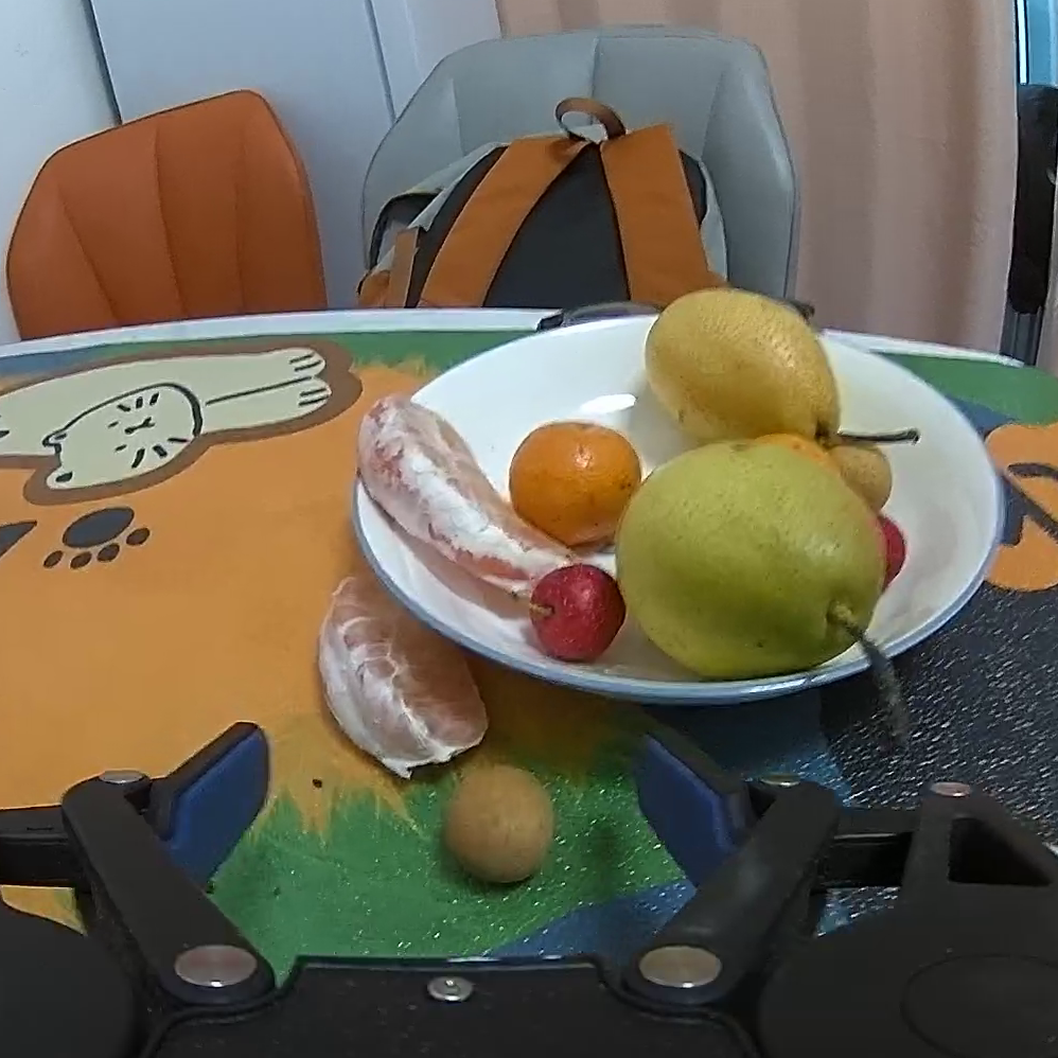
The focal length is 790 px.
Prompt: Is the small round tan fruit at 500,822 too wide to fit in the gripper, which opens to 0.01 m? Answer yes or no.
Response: yes

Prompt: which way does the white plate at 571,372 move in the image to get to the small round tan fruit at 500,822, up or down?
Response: down

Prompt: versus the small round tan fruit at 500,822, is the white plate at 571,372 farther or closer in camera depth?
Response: farther

